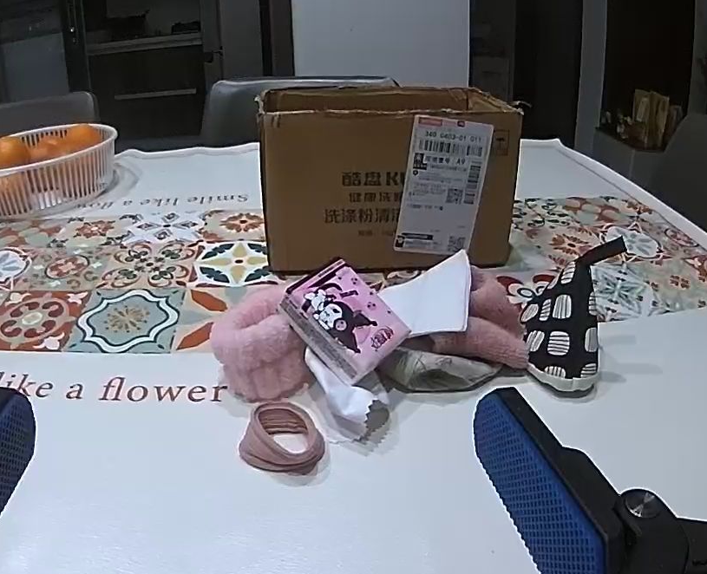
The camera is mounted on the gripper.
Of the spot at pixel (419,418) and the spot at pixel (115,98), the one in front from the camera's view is the spot at pixel (419,418).
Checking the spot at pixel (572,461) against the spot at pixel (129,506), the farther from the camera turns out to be the spot at pixel (129,506).
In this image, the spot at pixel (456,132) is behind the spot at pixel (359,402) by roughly 128 mm.
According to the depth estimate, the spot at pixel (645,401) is 340 mm from the camera.
